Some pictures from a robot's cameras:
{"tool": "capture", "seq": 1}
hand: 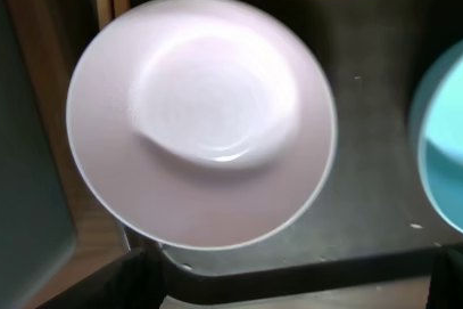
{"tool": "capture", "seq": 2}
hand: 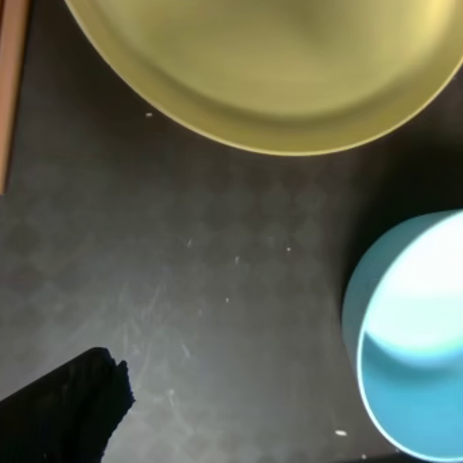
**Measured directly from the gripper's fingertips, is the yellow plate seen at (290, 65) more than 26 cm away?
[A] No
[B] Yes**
[A] No

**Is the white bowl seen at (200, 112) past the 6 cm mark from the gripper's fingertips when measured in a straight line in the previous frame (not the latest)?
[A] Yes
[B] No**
[A] Yes

